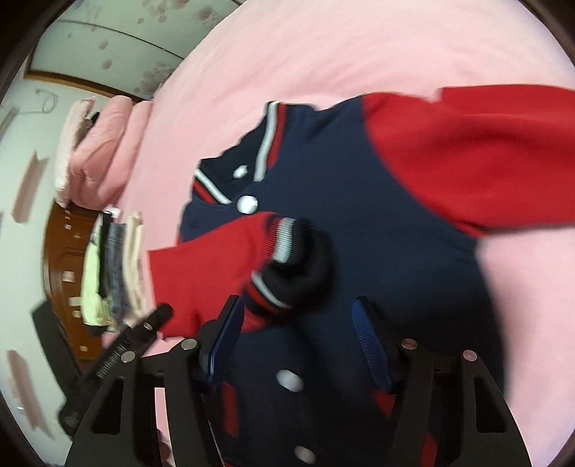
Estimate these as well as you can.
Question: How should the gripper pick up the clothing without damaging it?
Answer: Pinch a fold of the fabric gently and lift slowly, without pulling on the buttons or snagging the seams.

Question: Depth reading at point x=397, y=98? Tell me briefly.
Answer: Approximately 5.7 inches.

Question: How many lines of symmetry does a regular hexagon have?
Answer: A regular hexagon has six lines of symmetry.

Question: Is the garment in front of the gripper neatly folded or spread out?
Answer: Spread out, with one sleeve folded over

Question: How far back from the lens is point x=442, y=216? Tell me briefly.
Answer: Approximately 4.7 inches.

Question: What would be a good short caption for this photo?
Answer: A robot gripper reaches for a garment laid out on a bed.

Question: Looking at this photo, what's the depth of the jacket near x=341, y=222? Answer in a sentence.
Answer: That's 6.4 inches.

